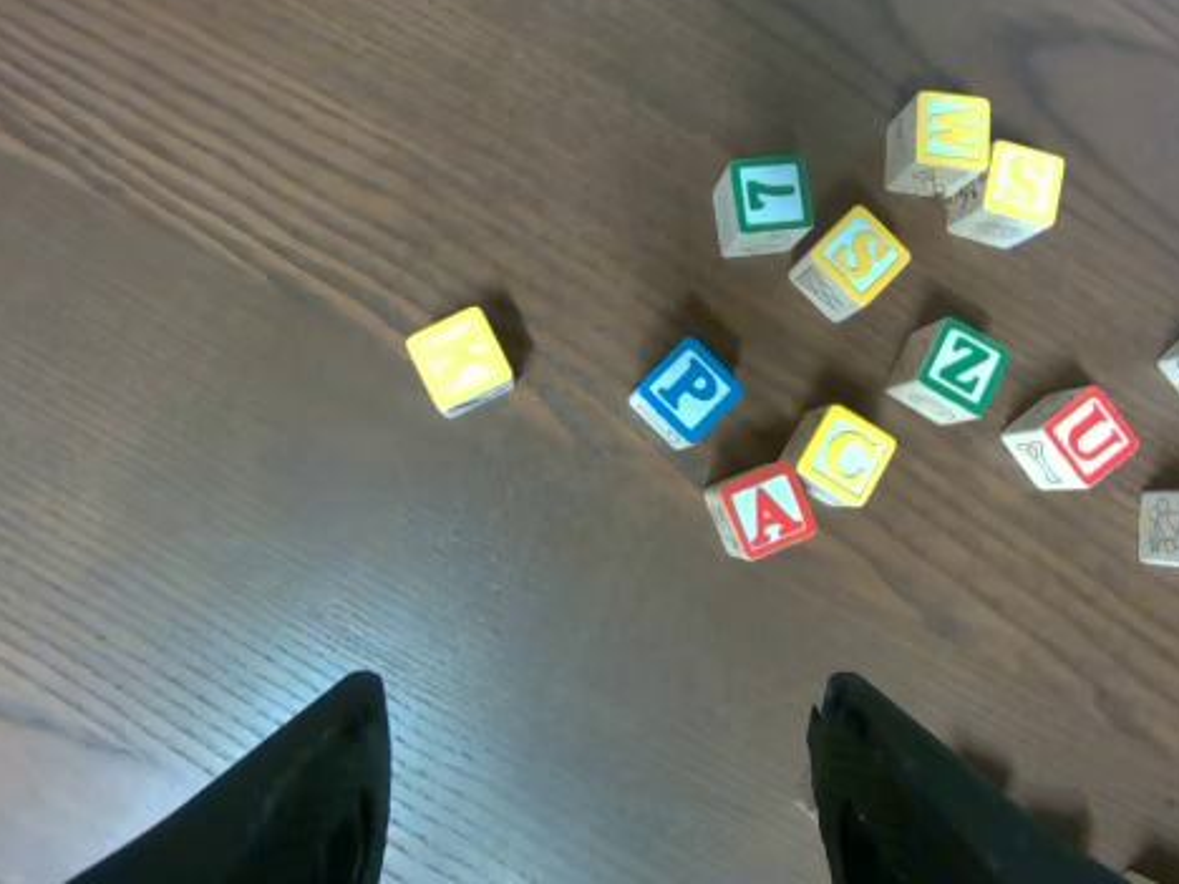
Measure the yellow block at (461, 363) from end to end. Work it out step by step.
Real size ≈ 3.3 cm
Opposite edges: (441, 323), (480, 401)
Apparent size = √((480 − 441)² + (401 − 323)²) = 87 px
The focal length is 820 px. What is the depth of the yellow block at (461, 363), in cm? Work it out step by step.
Distance from the camera = focal length × real size / apparent size = 820 × 3.3 / 87 = 31.1 cm
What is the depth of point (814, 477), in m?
0.308
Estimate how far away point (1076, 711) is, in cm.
33.8
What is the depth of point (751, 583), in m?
0.333
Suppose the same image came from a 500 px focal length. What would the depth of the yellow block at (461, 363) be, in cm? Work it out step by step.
Distance from the camera = focal length × real size / apparent size = 500 × 3.3 / 87 = 19.0 cm
